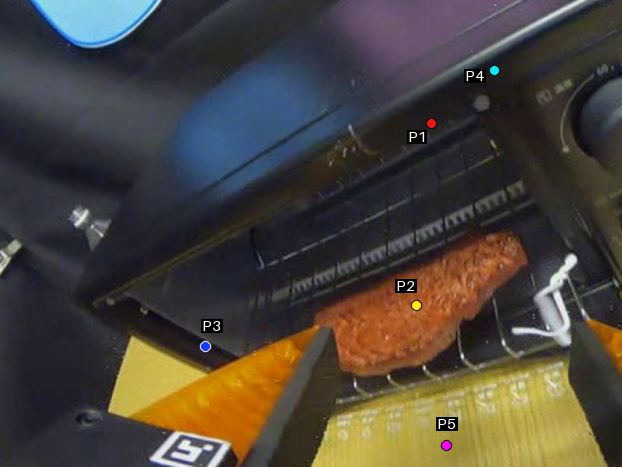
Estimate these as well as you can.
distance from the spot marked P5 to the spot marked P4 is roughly 236 mm
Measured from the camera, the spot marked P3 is 300 mm away.
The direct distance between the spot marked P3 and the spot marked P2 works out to 155 mm.
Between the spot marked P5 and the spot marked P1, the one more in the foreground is the spot marked P1.
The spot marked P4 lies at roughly 123 mm from the camera.
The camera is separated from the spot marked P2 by 209 mm.
